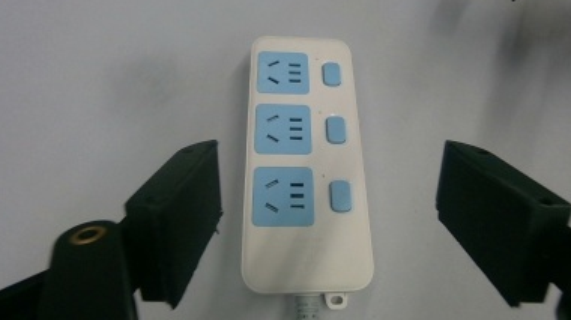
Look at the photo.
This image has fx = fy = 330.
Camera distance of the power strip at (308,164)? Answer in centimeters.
19.0 centimeters
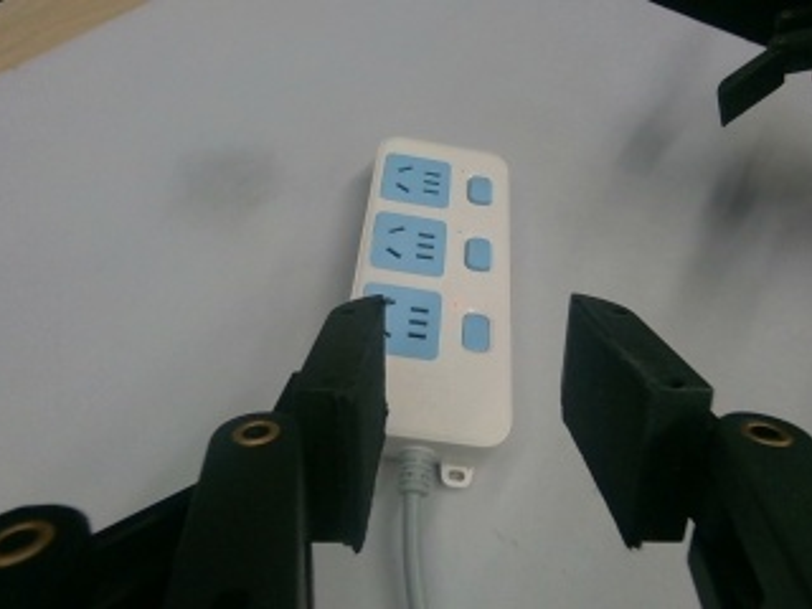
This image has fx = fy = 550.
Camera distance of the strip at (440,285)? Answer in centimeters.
24.3 centimeters
